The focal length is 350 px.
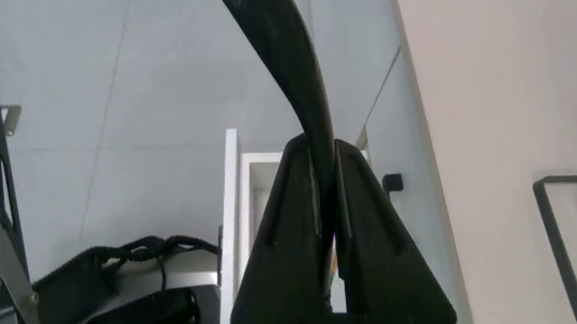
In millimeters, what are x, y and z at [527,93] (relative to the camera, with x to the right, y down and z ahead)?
(254, -73, 365)

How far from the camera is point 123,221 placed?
3.759ft

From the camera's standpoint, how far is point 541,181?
0.312 meters

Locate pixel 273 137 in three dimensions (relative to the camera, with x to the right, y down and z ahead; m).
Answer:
(-0.050, -0.086, 1.213)

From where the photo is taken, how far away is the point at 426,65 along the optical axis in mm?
364

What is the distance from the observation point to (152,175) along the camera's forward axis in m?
1.198

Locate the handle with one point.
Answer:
(275, 40)

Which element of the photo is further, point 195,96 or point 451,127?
point 195,96

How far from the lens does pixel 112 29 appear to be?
1.432 metres

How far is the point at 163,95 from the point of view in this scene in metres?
1.307

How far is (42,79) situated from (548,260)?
1.627m

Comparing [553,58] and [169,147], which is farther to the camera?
[169,147]

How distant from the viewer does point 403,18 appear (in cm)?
39.1

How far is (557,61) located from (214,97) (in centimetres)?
107.4

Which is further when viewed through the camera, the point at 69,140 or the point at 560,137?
the point at 69,140

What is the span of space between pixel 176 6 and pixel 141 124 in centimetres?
54.9

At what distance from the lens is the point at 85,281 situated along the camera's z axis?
0.779 m

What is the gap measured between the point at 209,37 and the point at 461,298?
4.404 ft
